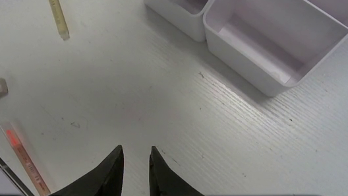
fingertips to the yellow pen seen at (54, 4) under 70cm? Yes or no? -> yes
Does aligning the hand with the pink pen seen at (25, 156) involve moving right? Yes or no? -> no
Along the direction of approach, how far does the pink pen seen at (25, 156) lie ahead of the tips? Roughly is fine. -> 10cm
